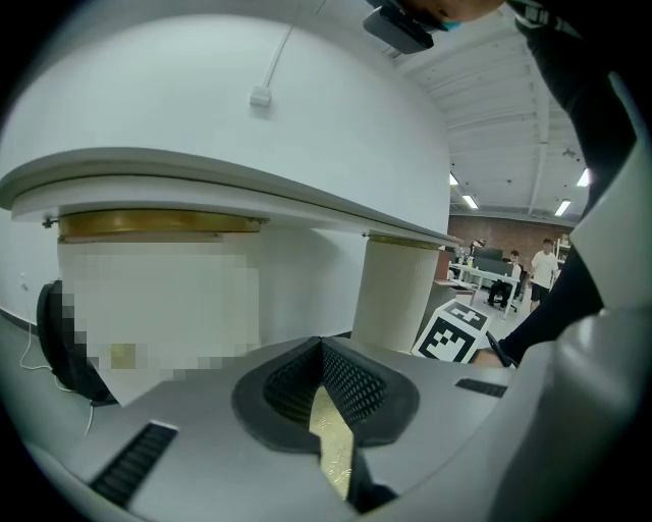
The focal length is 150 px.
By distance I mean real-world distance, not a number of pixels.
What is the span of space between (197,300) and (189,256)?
5.1cm

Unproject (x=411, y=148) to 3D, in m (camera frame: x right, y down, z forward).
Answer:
(0.672, -0.876, 0.928)

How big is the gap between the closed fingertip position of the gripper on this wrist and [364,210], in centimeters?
14.2

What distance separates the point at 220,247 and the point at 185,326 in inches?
4.02

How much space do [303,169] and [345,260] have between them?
51.1 cm

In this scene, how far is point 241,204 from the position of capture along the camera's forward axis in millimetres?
107

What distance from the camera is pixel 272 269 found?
677 mm

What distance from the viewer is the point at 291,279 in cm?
72.9

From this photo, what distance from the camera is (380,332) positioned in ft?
1.699

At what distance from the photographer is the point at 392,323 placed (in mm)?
493

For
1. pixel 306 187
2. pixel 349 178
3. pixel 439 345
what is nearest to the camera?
pixel 306 187

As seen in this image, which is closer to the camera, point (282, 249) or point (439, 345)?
point (439, 345)

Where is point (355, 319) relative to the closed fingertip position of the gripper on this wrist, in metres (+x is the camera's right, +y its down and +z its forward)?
(0.129, 0.195, 0.527)

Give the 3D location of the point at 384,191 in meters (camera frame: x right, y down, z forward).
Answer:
(0.381, -0.445, 0.873)

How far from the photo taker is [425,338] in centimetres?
15.5

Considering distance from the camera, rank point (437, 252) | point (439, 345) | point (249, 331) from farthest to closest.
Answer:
point (437, 252) > point (249, 331) > point (439, 345)

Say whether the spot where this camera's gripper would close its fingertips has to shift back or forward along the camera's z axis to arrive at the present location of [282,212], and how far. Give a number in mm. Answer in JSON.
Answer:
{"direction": "forward", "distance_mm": 23}

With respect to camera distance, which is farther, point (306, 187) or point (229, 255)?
point (229, 255)

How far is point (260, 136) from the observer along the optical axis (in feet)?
1.684

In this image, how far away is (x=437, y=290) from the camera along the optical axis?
1.222 meters

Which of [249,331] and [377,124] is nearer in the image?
[249,331]

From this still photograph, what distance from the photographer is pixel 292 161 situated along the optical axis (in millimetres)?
602

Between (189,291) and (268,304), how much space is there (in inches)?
23.47

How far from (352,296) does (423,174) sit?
3.727ft

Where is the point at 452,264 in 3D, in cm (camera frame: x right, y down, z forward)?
(277.5, 4.5, 273.9)

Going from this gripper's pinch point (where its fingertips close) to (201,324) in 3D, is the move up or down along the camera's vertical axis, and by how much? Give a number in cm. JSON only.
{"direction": "down", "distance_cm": 2.2}

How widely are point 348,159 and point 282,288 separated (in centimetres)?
74.3
